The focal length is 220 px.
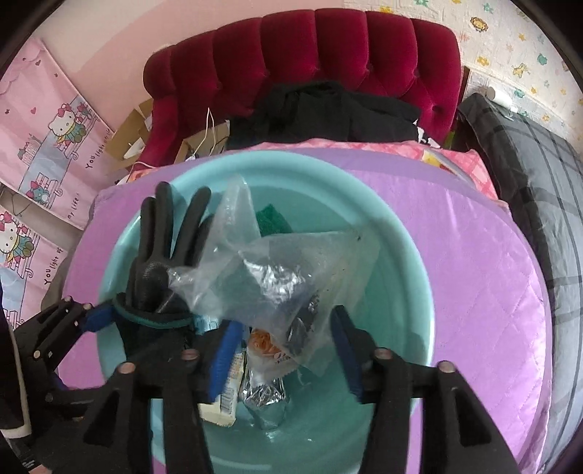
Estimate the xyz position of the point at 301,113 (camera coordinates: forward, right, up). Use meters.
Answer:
(0.516, 0.038, 0.371)

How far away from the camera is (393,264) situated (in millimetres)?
130

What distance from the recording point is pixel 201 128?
755mm

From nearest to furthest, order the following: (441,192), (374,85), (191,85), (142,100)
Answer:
(441,192) < (374,85) < (191,85) < (142,100)

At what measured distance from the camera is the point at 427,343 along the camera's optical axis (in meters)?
0.099

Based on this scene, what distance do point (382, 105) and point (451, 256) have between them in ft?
2.065

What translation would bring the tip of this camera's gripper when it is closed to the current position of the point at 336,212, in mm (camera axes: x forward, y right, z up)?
(32, 35, 67)

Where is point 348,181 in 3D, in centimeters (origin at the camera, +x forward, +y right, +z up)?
(14.5, 4.2, 5.0)

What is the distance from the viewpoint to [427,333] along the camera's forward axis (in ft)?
0.331

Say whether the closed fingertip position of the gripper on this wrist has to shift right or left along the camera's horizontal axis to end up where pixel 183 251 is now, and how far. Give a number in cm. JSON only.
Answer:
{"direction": "left", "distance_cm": 7.5}

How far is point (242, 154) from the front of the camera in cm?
17.4

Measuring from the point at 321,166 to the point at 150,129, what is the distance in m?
0.967

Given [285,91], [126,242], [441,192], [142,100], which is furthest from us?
[142,100]

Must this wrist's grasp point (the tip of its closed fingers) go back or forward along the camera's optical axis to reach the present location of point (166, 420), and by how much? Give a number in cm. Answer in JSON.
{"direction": "back", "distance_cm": 8.7}

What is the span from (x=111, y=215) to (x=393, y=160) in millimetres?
468

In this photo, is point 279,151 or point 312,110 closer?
point 279,151

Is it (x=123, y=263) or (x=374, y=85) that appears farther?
(x=374, y=85)

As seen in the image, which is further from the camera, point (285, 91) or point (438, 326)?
point (285, 91)

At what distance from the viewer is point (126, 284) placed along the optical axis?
17.6cm

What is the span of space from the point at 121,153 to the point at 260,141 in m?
0.805

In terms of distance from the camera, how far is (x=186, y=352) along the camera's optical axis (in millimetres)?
75

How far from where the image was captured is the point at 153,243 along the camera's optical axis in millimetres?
147

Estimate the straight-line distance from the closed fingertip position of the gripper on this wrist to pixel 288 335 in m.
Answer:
0.026

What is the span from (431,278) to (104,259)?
1.510 feet

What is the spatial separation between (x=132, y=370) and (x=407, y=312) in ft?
0.465

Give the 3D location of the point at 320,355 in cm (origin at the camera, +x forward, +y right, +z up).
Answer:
(14.4, 2.3, -7.2)

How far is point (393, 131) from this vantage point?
1.786 feet
